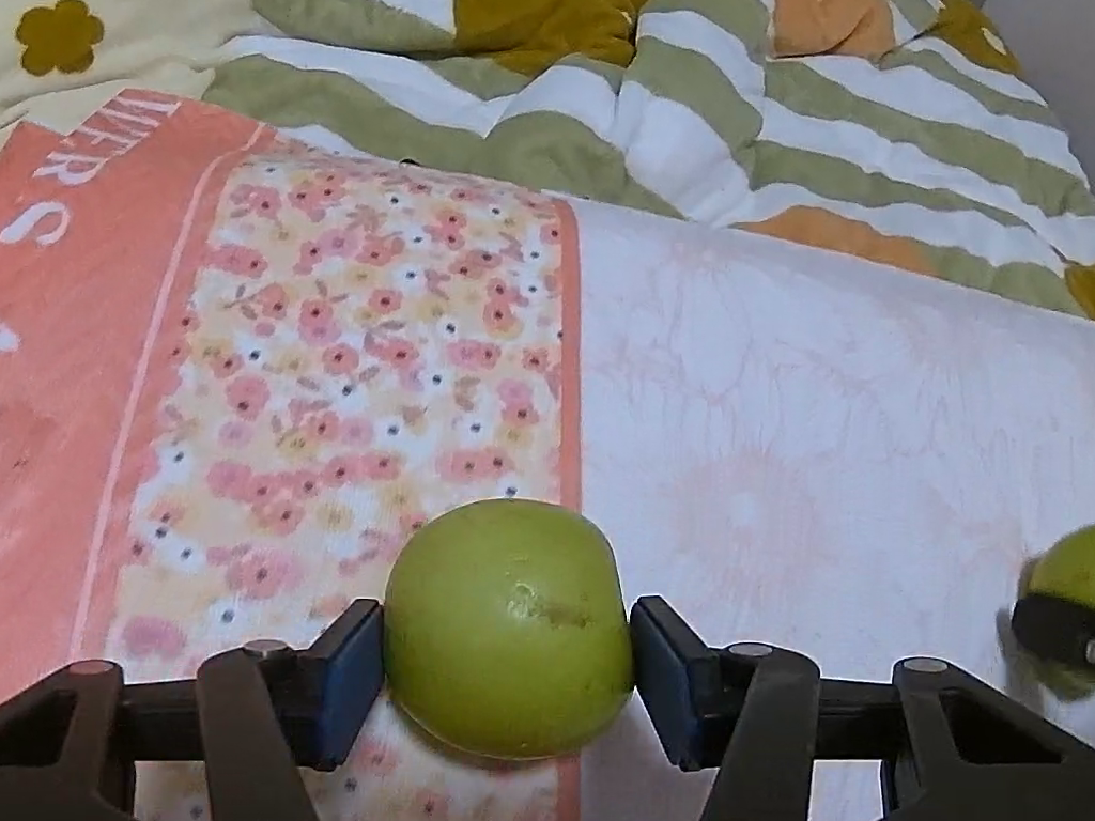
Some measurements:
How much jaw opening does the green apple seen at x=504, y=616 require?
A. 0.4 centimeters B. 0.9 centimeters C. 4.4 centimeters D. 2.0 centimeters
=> C. 4.4 centimeters
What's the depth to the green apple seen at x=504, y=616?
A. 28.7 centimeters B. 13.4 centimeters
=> B. 13.4 centimeters
